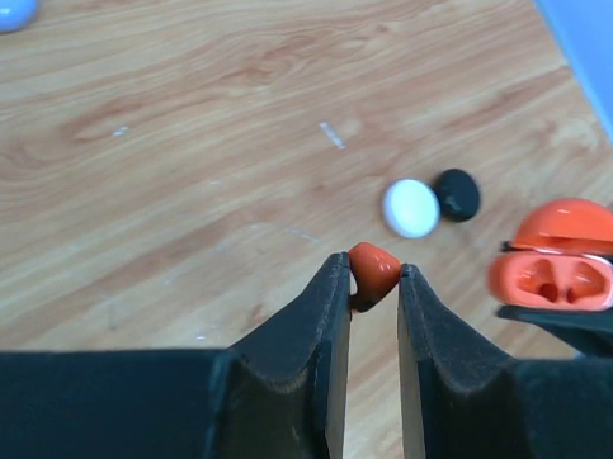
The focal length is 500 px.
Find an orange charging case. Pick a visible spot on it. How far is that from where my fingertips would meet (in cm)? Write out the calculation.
Where the fingertips would meet: at (373, 272), depth ≈ 14.9 cm
Orange charging case: at (559, 270), depth ≈ 18.2 cm
Forward = object depth - fingertip depth = 18.2 - 14.9 = 3.3 cm
Right of the fingertips ≈ 6.8 cm
Down from the fingertips ≈ 0.3 cm
Distance = sqrt(forward^2 + right^2 + down^2) = sqrt(3.3^2 + 6.8^2 + 0.3^2) = 7.6 cm
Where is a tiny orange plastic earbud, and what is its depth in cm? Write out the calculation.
Position in the image: (375, 269)
Opposite edges: (374, 245), (375, 304)
Size in the image = sqrt((375 - 374)^2 + (304 - 245)^2) = 59 px
Physical size ≈ 1.6 cm
Depth = focal length * physical size / size in the image = 500 * 1.6 / 59 = 13.6 cm
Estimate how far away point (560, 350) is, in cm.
48.1
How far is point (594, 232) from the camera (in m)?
0.170
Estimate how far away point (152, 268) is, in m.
0.307
